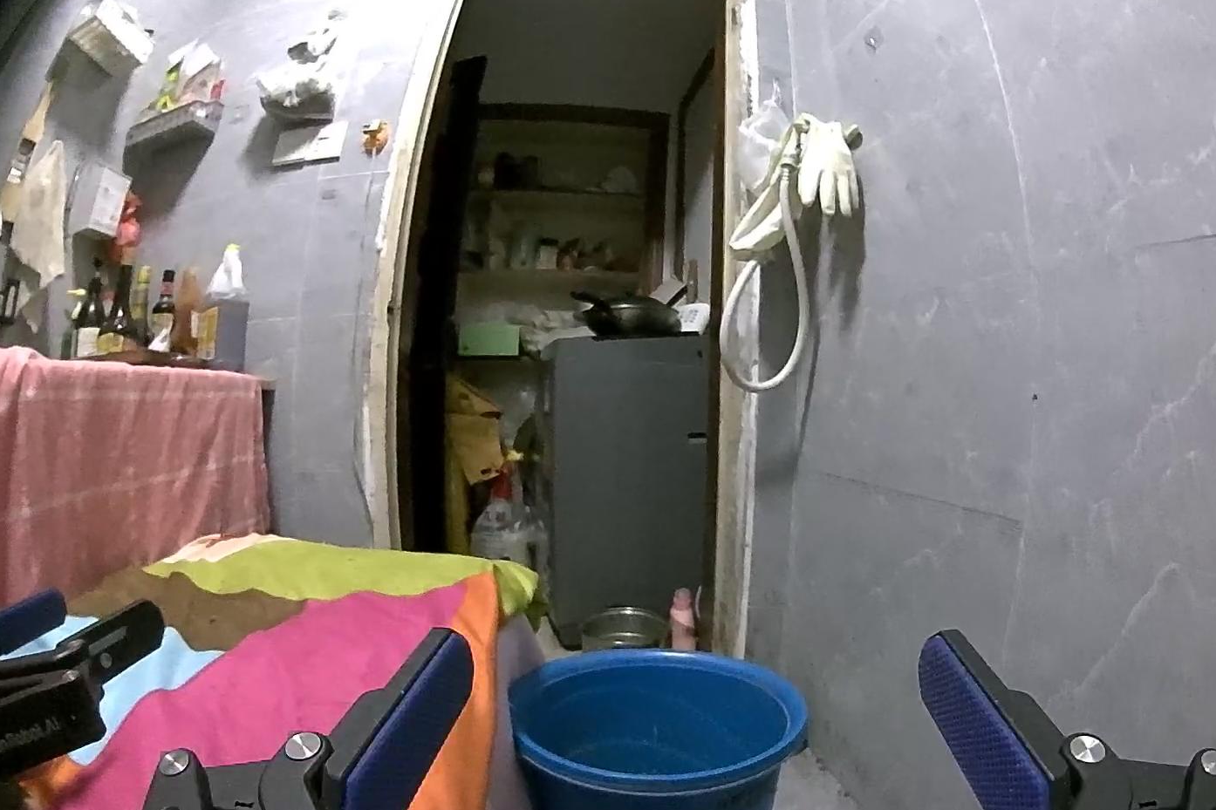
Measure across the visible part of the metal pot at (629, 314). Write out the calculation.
Physical size ≈ 29.6 cm
Edge pixels: (583, 312), (679, 320)
Size in the image = sqrt((679 - 583)^2 + (320 - 312)^2) = 96 px
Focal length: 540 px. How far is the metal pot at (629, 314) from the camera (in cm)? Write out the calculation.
Distance from the camera = focal length * physical size / size in the image = 540 * 29.6 / 96 = 166.5 cm
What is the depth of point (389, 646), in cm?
32.2
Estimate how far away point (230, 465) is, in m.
0.619
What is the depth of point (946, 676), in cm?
9.8
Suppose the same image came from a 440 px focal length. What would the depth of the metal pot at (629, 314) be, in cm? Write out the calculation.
Distance from the camera = focal length * physical size / size in the image = 440 * 29.6 / 96 = 135.7 cm
